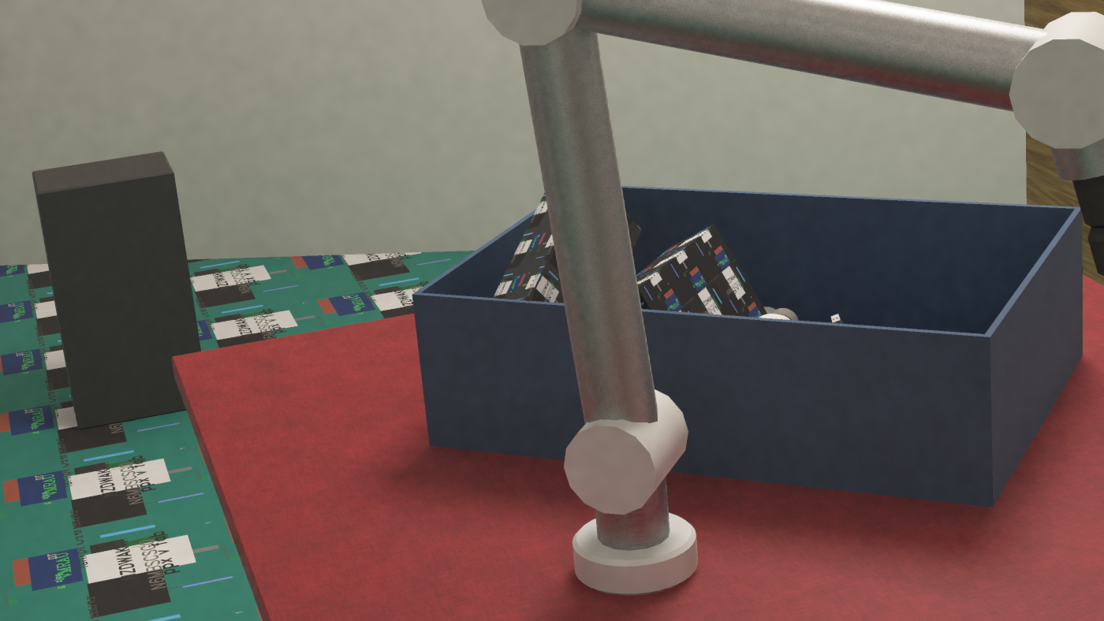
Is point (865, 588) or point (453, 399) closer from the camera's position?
point (865, 588)

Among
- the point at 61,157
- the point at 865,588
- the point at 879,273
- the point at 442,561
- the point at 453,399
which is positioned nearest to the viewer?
the point at 865,588

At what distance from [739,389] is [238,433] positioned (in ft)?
1.931

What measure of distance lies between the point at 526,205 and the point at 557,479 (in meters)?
3.099

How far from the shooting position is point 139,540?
3.773m

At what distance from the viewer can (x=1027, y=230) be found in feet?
7.405

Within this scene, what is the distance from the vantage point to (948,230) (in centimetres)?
229.6

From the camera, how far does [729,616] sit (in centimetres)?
179.3

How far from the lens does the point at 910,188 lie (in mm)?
4989

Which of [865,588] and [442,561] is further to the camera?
[442,561]

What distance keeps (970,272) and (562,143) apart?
2.394ft

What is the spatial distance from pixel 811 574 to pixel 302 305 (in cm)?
320.4

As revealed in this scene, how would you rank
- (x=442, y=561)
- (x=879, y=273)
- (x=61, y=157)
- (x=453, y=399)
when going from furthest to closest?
(x=61, y=157), (x=879, y=273), (x=453, y=399), (x=442, y=561)

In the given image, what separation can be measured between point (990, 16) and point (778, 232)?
102.96 inches

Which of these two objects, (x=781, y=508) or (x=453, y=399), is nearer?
(x=781, y=508)

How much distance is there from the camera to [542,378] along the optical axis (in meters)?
2.115

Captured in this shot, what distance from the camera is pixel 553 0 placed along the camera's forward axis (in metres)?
1.681

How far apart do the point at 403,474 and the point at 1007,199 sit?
310.7 cm

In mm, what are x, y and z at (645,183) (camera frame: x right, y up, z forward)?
(228, 311, 5093)

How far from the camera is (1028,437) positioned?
2067 millimetres

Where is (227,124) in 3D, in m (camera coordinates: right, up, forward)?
(-0.811, 0.464, 5.220)

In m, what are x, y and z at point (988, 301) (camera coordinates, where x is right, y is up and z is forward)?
(0.482, 0.010, 2.304)

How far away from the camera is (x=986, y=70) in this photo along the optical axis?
62.26 inches
